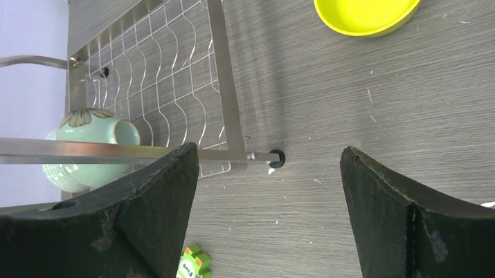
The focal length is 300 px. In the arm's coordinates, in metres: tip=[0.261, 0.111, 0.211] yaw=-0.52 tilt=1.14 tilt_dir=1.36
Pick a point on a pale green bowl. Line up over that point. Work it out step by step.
Pale green bowl: at (94, 131)
Going straight down, the gripper lands at: (377, 160)
Offset right in the picture ≈ -0.339 m
Offset up in the picture ≈ 0.042 m
Picture right, in the arm's axes = (cos(yaw), sin(yaw)) = (cos(-0.52), sin(-0.52)) = (0.868, -0.497)
Picture up, in the arm's axes = (-sin(yaw), cos(yaw)) = (0.497, 0.868)
Move = offset right · picture right + offset up · picture up = -0.339 · (0.868, -0.497) + 0.042 · (0.497, 0.868) = (-0.273, 0.205) m
Goal = tip + move = (0.261, 0.111) + (-0.273, 0.205) = (-0.012, 0.316) m
Length of the move = √((-0.273)² + 0.205²) = 0.341 m
Lined up before moving (within 0.02 m)? 0.341 ≥ 0.02, so no
